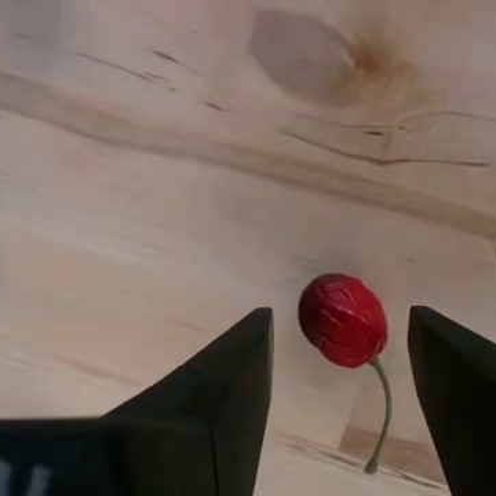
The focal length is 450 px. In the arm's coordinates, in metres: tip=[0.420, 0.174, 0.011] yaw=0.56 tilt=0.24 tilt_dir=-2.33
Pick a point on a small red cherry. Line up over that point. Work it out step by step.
Small red cherry: at (341, 320)
Spot straight below the gripper: (345, 326)
Error right in the picture ≈ -0.001 m
Error up in the picture ≈ 0.002 m
Picture right, in the arm's axes = (cos(yaw), sin(yaw)) = (cos(0.56), sin(0.56)) = (0.847, 0.531)
Picture up, in the arm's axes = (-sin(yaw), cos(yaw)) = (-0.531, 0.847)
Move = error right × picture right + error up × picture up = -0.001 × (0.847, 0.531) + 0.002 × (-0.531, 0.847) = (-0.002, 0.001) m
New position = tip + move = (0.420, 0.174) + (-0.002, 0.001) = (0.418, 0.175) m
Distance to move = √((-0.002)² + 0.001²) = 0.002 m
Lined up before the move (within 0.02 m)? 0.002 < 0.02, so yes
